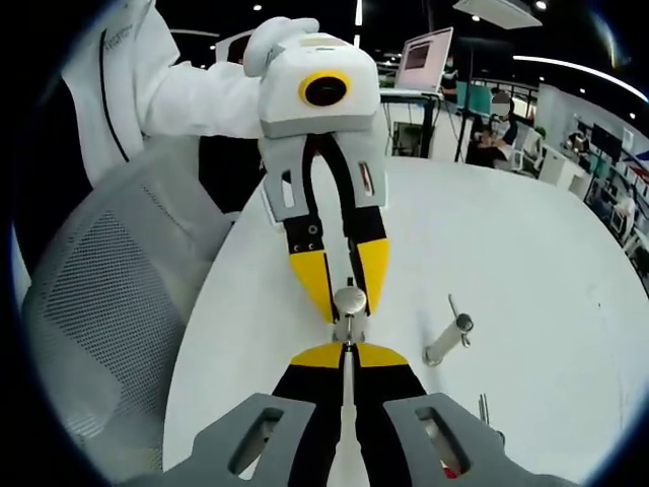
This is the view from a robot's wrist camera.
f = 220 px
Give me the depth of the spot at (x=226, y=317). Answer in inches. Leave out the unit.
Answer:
7
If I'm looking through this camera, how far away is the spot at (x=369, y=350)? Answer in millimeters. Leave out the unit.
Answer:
99
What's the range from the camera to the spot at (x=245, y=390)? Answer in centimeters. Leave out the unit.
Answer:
13
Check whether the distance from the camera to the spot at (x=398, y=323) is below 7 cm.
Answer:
No
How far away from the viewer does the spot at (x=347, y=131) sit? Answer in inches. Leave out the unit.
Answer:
5
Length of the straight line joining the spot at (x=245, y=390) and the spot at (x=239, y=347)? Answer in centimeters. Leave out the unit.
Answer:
4
